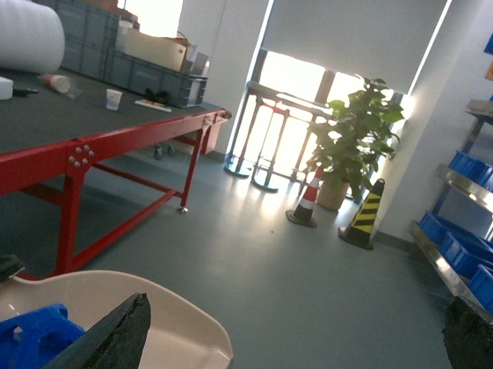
The estimated depth of the blue bin @ [25, 341] from the camera is 21.9cm.
In its own frame, the gripper should go toward the blue bin @ [25, 341] by 15.9cm to the left and 11.3cm down.
